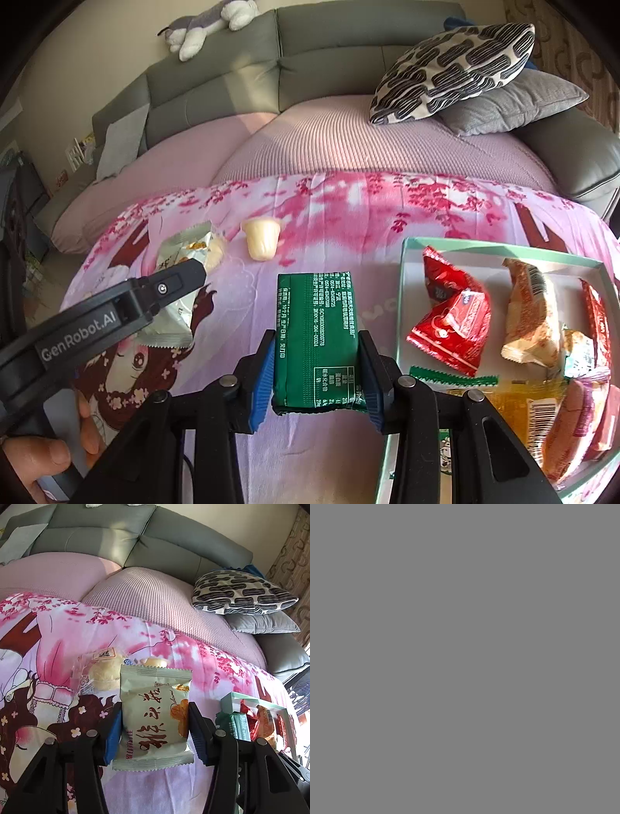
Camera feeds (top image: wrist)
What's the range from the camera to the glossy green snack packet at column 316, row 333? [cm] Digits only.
11

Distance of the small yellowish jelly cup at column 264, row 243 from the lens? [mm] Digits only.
235

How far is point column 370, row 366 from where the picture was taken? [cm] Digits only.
9

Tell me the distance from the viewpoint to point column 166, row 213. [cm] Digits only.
35

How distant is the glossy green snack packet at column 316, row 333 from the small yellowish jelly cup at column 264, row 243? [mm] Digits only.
149

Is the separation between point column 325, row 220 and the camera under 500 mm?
yes

